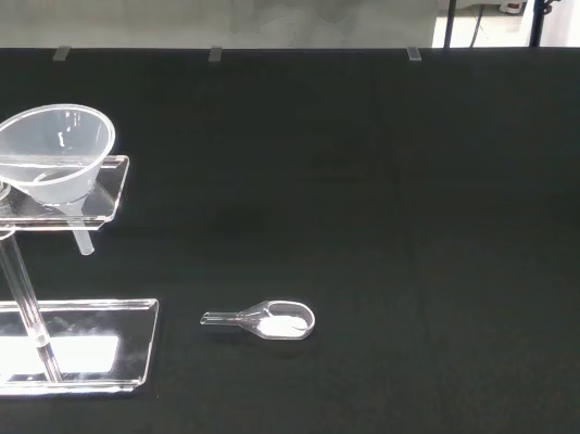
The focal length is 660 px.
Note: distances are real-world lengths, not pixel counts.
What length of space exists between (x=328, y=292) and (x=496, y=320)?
0.16 meters

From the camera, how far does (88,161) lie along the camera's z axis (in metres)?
0.49

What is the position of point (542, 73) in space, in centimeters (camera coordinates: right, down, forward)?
(38.0, -21.7, 99.7)

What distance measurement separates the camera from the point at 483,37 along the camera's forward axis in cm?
235.2

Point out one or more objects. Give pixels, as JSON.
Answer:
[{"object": "clear scoop", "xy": [267, 319]}]

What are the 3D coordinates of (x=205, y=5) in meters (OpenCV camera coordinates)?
(-0.169, -0.425, 1.330)

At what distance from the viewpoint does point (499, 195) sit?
2.551ft

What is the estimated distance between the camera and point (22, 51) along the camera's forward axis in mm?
1018

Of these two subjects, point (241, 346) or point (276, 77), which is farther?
point (276, 77)

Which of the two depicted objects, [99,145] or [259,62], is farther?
[259,62]

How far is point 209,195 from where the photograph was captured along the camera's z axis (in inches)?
30.28

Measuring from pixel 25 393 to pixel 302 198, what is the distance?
0.35m

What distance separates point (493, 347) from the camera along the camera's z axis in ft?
2.01

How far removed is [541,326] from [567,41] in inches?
41.33

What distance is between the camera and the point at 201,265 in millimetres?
686

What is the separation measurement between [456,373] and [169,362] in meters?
0.25

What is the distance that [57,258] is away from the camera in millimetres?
691

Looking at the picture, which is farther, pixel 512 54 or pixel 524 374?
pixel 512 54
